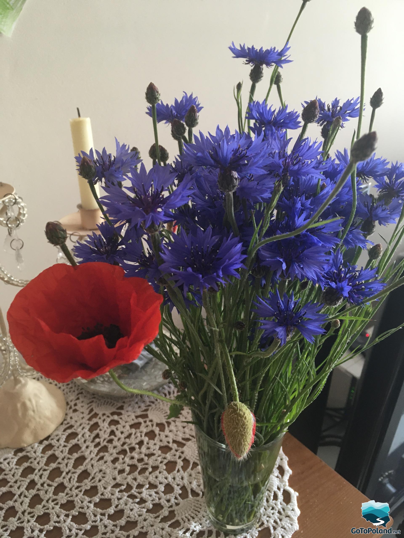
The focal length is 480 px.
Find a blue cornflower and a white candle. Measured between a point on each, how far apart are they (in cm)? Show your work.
Blue cornflower: pixel (146, 197), depth: about 28.8 cm
White candle: pixel (79, 147), depth: about 55.8 cm
Gap across the image: about 14.8 cm
Depth gap = 55.8 - 28.8 = 27.0 cm
Total distance = sqrt(gap across the image^2 + depth gap^2) = sqrt(14.8^2 + 27.0^2) = 30.8 cm
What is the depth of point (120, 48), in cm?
74.2
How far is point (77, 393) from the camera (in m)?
0.665
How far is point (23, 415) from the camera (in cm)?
58.5
